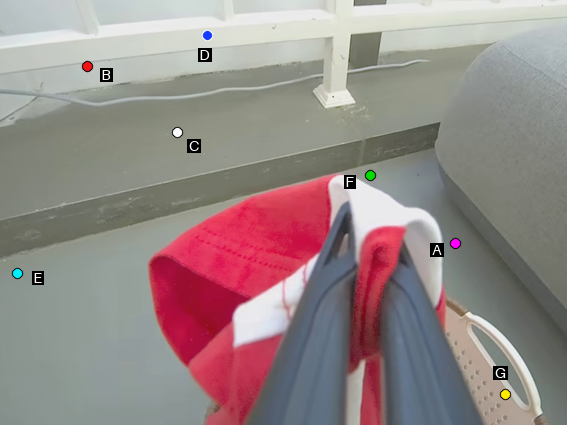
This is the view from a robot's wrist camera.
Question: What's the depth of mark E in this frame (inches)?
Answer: 23.2 in

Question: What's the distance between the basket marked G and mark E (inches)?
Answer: 26.1 in

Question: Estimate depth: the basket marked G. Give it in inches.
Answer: 13.0 in

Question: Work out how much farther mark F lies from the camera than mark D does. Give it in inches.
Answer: 4.9 in

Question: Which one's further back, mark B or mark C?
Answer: Mark B

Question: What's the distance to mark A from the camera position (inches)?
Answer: 23.2 in

